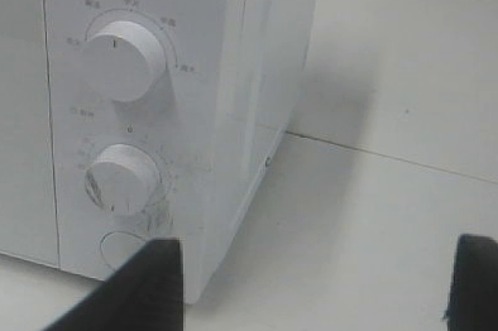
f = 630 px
Q1. How far to go forward till I'm level with the knob at <124, 54>?
1. 192 millimeters 2. 112 millimeters
A1. 1

Q2. is it lined up with the knob at <124, 54> within 50 millimeters or not
1. Yes 2. No
A2. 2

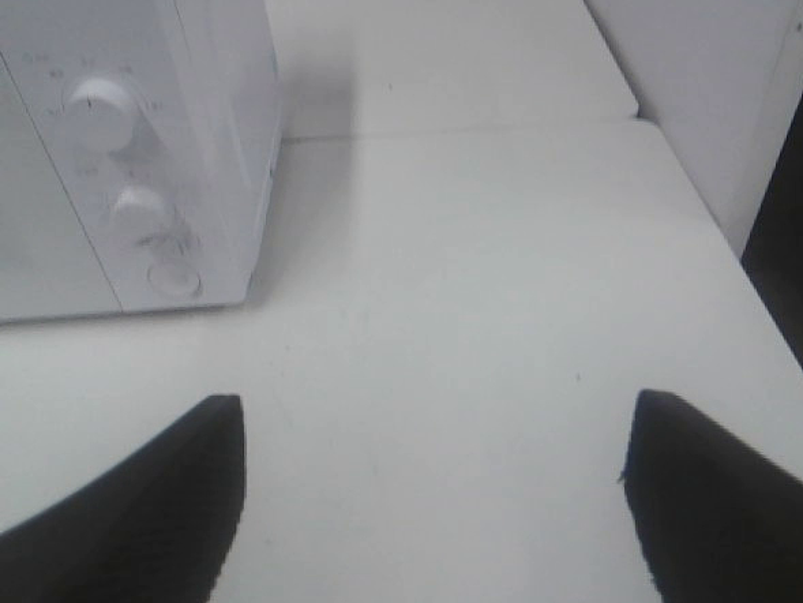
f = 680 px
Q3. How far to go forward till I'm level with the knob at <101, 112>?
1. 301 millimeters 2. 162 millimeters 3. 87 millimeters 4. 47 millimeters
A3. 1

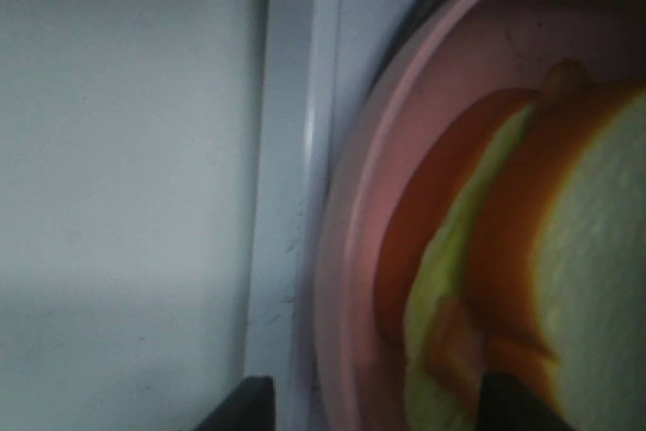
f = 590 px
Q4. How far to go forward till I'm level with the pink plate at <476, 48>?
1. 243 millimeters 2. 112 millimeters
A4. 2

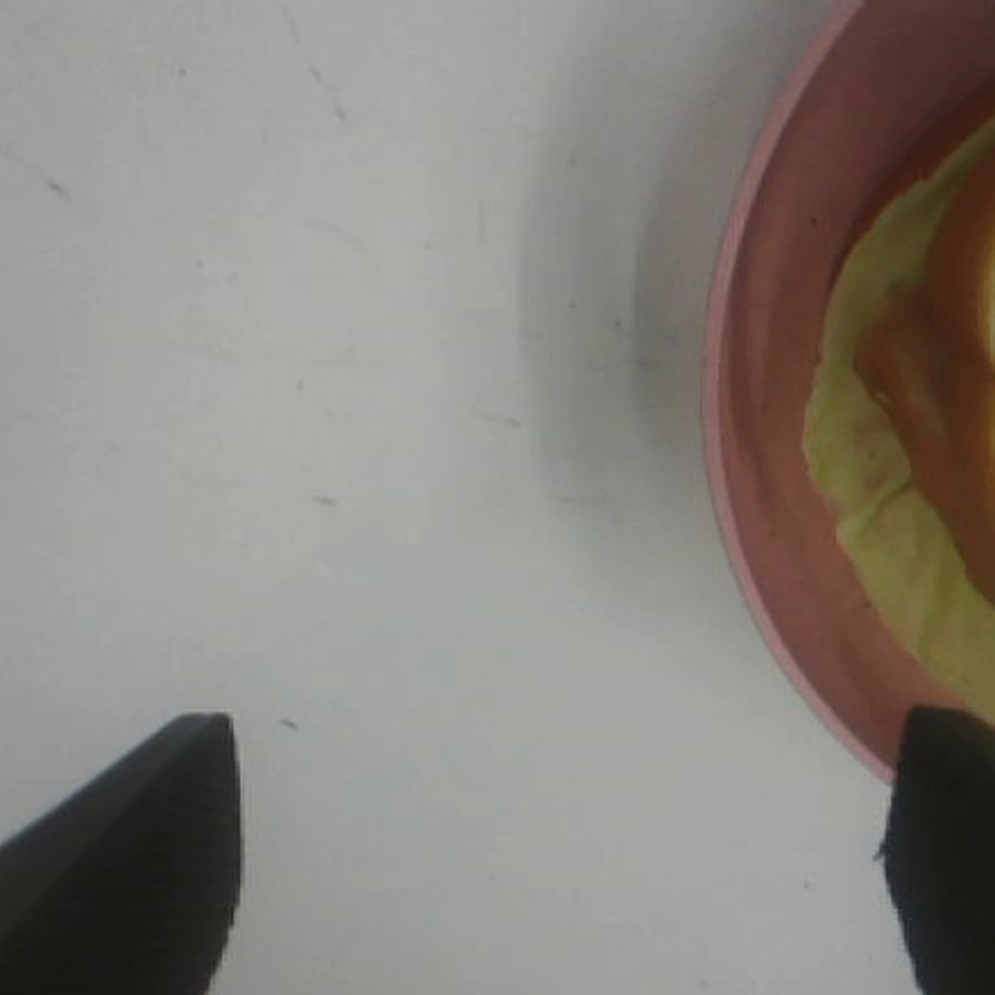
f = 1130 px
Q5. How far to go forward till I'm level with the pink plate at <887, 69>?
1. 128 millimeters 2. 240 millimeters
A5. 1

